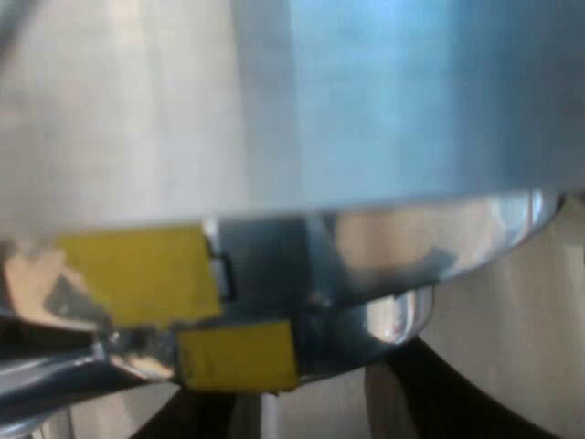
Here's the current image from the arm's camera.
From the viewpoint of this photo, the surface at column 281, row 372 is 7.6 centimeters away.
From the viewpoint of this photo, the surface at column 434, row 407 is 7.1 centimeters away.
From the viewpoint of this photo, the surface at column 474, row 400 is 7.1 centimeters away.
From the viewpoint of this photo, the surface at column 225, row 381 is 7.5 centimeters away.
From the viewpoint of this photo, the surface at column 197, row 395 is 7.6 centimeters away.
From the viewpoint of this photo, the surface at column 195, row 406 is 7.4 centimeters away.
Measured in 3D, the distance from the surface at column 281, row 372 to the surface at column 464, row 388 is 2.4 centimeters.
